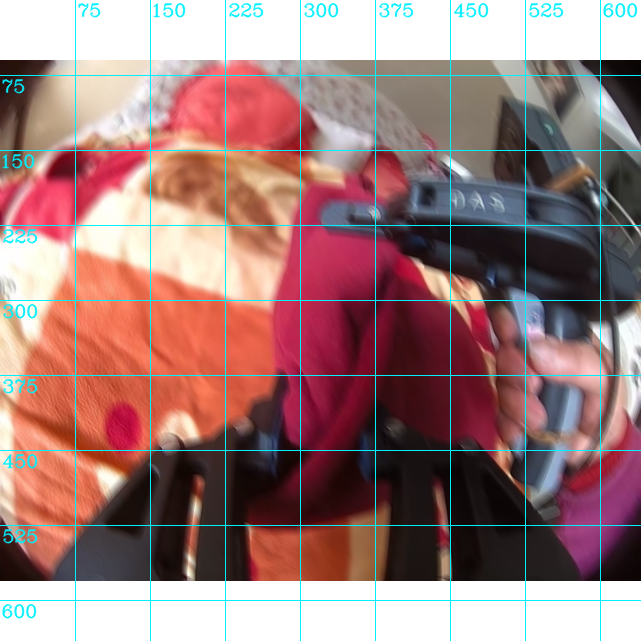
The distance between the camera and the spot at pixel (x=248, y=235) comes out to 0.22 m.
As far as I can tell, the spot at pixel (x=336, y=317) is 0.10 m from the camera.
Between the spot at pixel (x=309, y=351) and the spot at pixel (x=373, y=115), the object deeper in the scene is the spot at pixel (x=373, y=115).
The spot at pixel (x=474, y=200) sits 0.06 m from the camera.
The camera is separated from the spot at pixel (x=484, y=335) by 0.59 m.
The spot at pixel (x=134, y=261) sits 0.15 m from the camera.
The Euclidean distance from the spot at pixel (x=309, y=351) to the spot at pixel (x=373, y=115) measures 0.94 m.
